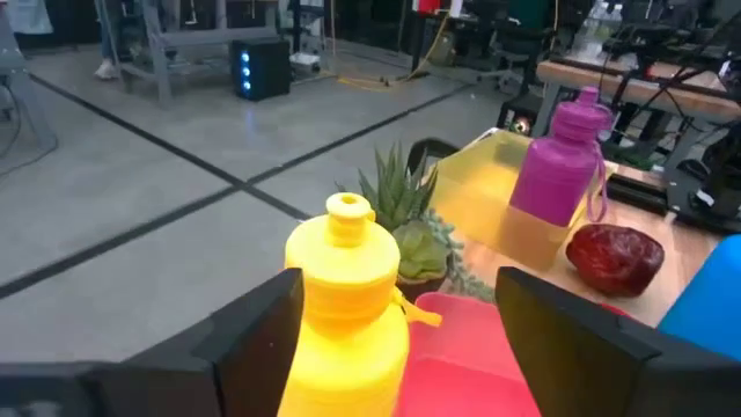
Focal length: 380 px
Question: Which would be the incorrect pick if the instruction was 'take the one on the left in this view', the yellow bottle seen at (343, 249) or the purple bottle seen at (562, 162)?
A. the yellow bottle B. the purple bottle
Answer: B

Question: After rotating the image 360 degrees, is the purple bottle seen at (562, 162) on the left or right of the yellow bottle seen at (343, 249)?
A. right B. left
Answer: A

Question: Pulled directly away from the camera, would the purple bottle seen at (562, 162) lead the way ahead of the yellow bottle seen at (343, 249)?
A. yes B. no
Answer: A

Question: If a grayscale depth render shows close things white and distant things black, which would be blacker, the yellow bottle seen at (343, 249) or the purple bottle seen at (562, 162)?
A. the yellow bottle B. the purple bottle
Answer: B

